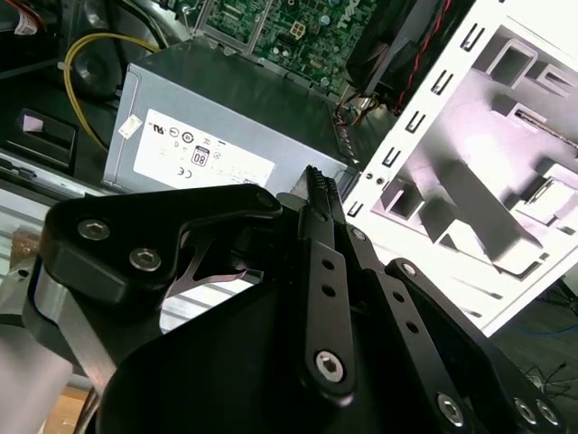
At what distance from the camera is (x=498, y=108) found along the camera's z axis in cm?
33.6

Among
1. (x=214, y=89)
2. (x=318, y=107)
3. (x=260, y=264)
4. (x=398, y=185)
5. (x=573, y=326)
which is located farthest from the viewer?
(x=573, y=326)

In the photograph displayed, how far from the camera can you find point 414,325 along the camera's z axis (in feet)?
0.280

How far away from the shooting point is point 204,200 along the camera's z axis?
0.103m

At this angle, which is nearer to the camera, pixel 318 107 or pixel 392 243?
pixel 318 107

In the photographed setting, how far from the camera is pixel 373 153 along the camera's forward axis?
7.74 inches

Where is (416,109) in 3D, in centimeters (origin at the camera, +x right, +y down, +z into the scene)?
(6.5, -5.3, 18.1)

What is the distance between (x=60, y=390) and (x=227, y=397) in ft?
1.534

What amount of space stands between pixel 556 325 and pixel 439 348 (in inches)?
81.48

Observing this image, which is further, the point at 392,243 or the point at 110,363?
the point at 392,243

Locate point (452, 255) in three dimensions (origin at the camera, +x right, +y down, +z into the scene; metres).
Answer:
(0.206, 0.051, 0.447)

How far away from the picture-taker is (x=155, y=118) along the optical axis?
0.203 metres

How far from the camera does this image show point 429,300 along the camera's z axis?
0.348 feet

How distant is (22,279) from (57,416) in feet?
2.246

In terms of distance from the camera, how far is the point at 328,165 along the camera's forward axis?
21.4 centimetres

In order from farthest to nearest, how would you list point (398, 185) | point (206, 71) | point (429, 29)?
point (398, 185) > point (206, 71) > point (429, 29)

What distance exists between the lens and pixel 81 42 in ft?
0.865

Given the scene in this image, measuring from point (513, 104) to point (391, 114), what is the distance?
17.0 cm

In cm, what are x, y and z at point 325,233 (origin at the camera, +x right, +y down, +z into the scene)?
(1.2, 0.6, 11.4)

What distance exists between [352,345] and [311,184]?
0.088 meters

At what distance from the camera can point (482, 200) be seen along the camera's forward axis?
0.316 m

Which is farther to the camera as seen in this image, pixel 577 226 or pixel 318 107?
pixel 577 226

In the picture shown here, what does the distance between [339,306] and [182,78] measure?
0.175 m
